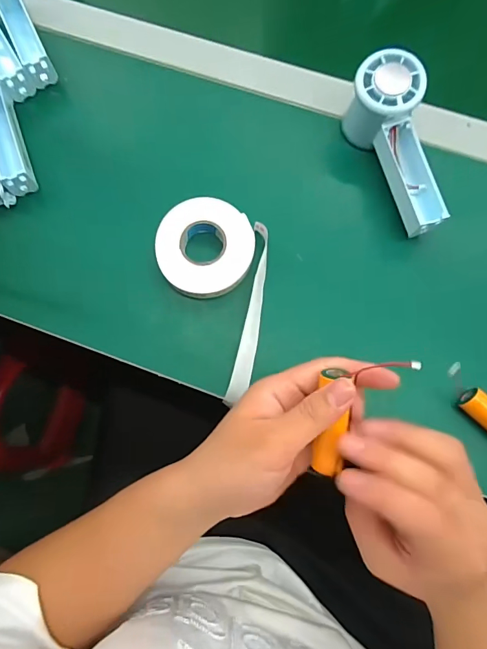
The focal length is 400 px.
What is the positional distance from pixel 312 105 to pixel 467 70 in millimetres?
700

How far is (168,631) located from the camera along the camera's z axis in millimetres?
292

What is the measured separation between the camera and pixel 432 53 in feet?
3.11

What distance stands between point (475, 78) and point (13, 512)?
1.69m

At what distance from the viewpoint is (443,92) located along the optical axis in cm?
95.5

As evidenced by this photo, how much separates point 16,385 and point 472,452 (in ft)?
3.46

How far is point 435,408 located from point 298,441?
8.28 inches

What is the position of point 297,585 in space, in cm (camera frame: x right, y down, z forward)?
(5.5, 27.1, 40.5)

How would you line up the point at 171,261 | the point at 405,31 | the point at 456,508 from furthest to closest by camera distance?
the point at 405,31 → the point at 171,261 → the point at 456,508

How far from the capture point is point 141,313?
50.7 cm

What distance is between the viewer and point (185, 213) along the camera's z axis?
0.38m

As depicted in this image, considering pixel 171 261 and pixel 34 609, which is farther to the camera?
pixel 171 261

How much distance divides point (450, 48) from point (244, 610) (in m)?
1.10

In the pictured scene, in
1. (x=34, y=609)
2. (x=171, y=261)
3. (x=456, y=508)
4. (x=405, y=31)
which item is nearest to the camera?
(x=456, y=508)

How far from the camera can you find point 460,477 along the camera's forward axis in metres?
0.25

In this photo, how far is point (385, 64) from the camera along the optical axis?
0.36 meters

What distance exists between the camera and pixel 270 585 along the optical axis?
1.315ft

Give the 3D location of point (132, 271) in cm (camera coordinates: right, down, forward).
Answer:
(-14.1, -6.5, 50.0)

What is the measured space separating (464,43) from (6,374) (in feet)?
3.73

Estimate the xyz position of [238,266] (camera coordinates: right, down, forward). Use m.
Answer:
(-0.005, -0.052, 0.372)

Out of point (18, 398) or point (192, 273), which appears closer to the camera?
point (192, 273)

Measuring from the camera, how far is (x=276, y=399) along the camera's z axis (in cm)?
27.3

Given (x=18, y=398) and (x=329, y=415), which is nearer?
(x=329, y=415)
